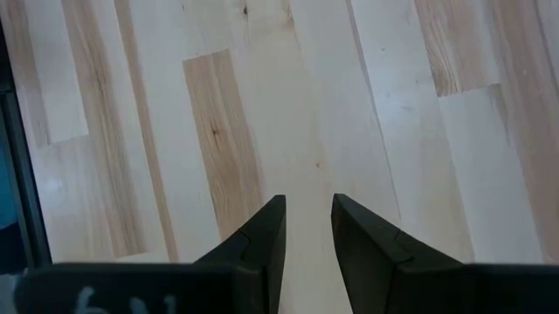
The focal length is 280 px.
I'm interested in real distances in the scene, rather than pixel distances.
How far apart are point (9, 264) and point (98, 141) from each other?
13.7cm

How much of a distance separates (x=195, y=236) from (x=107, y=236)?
7.2 centimetres

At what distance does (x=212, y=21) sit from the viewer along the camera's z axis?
217 mm

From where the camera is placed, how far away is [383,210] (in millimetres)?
206

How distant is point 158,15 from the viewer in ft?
0.72

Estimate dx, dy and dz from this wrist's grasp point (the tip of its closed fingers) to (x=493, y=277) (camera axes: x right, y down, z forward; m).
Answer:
(0.016, -0.004, -0.074)

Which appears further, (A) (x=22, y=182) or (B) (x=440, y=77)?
(A) (x=22, y=182)

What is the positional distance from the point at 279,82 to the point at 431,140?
11.8cm

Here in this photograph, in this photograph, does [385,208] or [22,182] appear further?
[22,182]

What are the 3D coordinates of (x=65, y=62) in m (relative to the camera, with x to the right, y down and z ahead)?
(-0.176, -0.078, 0.227)

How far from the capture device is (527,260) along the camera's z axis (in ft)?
0.65

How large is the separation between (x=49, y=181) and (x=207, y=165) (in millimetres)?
133

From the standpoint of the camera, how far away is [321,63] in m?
0.21

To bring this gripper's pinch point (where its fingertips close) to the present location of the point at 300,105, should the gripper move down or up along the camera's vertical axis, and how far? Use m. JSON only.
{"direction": "up", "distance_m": 0.059}

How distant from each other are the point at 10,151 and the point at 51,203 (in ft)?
0.18

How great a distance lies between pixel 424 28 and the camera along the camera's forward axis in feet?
0.67

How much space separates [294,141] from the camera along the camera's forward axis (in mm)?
212

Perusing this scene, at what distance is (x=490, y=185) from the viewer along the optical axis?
0.20 metres

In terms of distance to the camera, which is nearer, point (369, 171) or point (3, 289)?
point (369, 171)

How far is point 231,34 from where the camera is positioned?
0.22m

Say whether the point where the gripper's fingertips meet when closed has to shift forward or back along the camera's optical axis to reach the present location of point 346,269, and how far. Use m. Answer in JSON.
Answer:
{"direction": "back", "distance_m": 0.021}

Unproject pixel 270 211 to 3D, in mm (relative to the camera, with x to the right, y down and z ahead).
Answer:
(-4, 16, 89)

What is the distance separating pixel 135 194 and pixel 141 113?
0.207 feet

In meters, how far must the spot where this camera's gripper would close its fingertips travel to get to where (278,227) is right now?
0.03

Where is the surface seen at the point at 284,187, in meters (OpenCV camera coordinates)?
(0.001, 0.021, 0.213)
